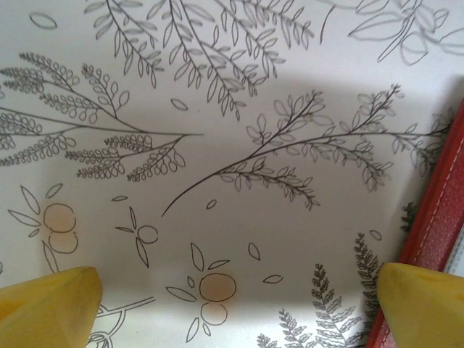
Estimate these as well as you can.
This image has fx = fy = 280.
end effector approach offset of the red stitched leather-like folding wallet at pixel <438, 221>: 0.007 m
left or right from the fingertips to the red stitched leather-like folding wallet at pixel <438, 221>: right
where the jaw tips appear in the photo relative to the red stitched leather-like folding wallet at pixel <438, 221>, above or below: below
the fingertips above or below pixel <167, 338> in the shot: above
